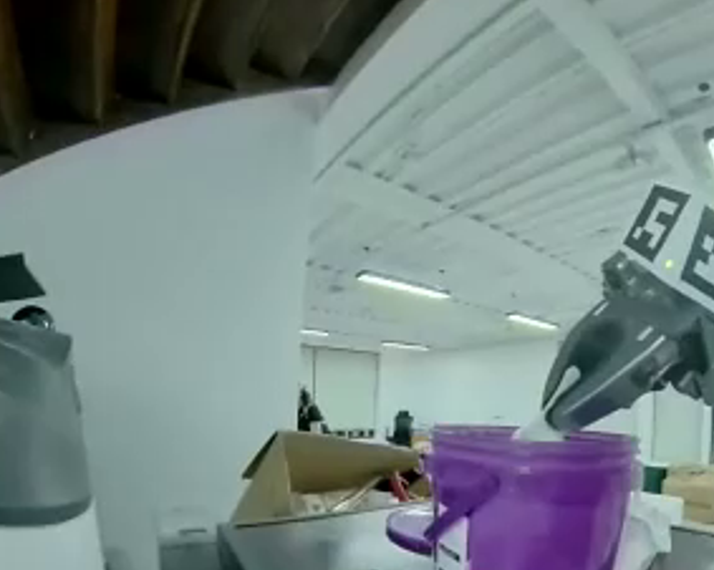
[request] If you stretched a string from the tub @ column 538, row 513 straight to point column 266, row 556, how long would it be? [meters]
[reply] 0.317 m
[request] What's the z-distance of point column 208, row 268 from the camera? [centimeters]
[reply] 143.1 cm
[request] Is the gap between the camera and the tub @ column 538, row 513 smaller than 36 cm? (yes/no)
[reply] Yes
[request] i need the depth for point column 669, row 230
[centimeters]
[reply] 20.9 cm
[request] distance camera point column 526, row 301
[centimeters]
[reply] 482.7 cm
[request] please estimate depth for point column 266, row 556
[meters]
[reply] 0.348 m
